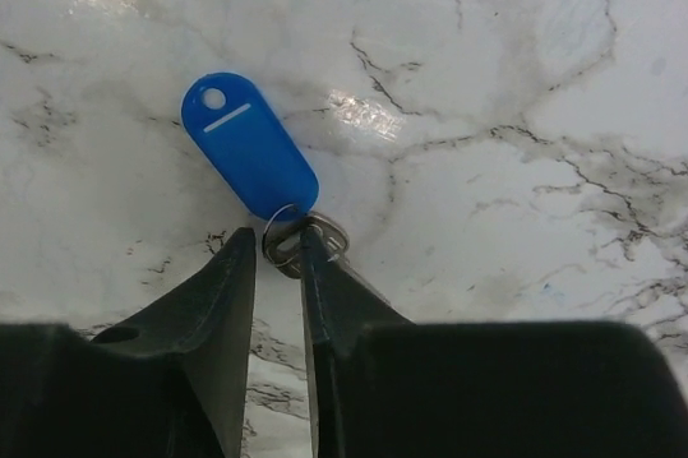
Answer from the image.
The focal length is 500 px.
**Estimate the blue-headed key at (230, 120)'s real width, not how big it looks in the image. (in inches)**
About 0.8 inches, judging by the image.

**Of the silver key at (281, 246) and the blue-headed key at (230, 120), which one is farther from the camera?**
The silver key is further.

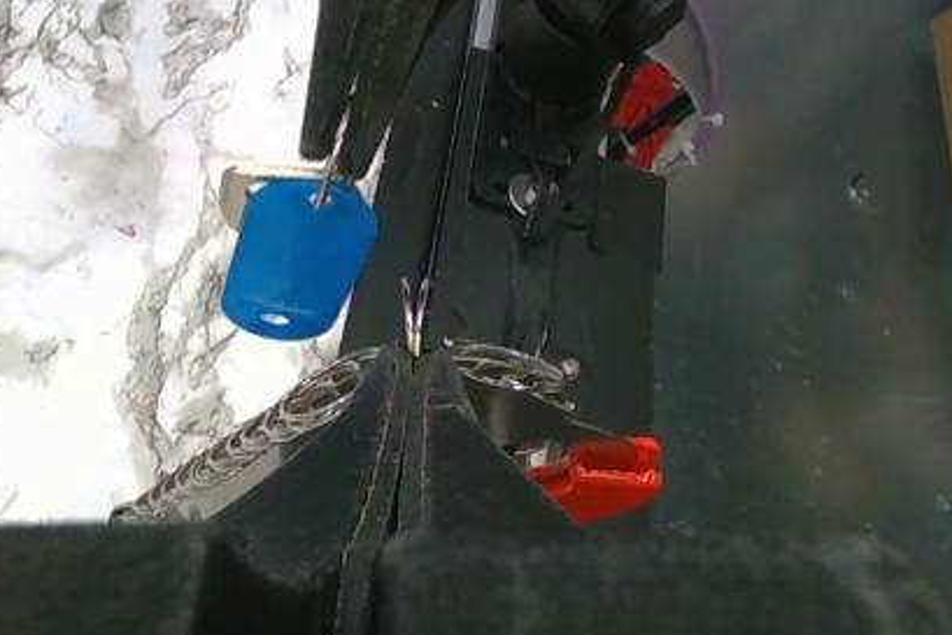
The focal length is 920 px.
**Estimate the blue key at (301, 254)'s real width, not how big it looks in the image. (in inches)**
About 0.8 inches, judging by the image.

**Of the blue key at (301, 254) and the red clip at (601, 480), which one is farther from the camera?**
The red clip is further.

